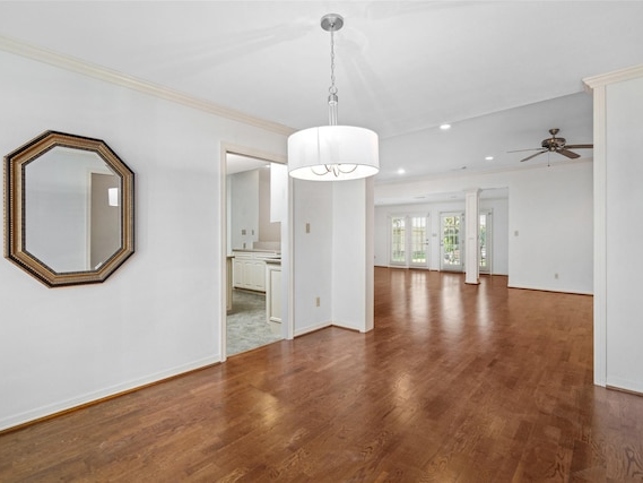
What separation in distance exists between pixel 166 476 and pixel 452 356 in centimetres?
267

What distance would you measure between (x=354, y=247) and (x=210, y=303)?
1965 mm

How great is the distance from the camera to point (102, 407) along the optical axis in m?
2.39

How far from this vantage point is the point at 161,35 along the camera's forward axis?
2.11 metres

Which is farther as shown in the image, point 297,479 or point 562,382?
point 562,382

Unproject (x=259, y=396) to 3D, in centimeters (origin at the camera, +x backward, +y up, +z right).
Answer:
(-256, -118, -47)

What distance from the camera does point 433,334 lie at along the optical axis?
4116 mm

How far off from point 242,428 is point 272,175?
3.03 meters

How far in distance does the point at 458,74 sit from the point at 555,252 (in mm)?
5734

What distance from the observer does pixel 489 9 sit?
190 cm

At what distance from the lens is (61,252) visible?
7.59 feet

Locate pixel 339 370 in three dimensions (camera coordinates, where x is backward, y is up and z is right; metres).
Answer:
(-3.08, -1.17, 0.16)

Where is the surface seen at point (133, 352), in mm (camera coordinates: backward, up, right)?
(-2668, -879, -1488)

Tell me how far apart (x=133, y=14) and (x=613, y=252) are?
12.2 feet

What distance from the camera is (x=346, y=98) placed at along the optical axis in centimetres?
310

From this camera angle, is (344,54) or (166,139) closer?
(344,54)

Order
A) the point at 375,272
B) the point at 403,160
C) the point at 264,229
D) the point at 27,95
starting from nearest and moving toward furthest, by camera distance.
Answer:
1. the point at 27,95
2. the point at 403,160
3. the point at 264,229
4. the point at 375,272

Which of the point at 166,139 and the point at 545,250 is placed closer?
the point at 166,139

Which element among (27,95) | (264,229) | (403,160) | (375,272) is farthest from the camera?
(375,272)

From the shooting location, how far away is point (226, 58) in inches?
93.6

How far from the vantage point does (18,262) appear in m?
2.12

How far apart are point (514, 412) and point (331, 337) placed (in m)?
2.12

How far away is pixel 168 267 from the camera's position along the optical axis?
2.89m
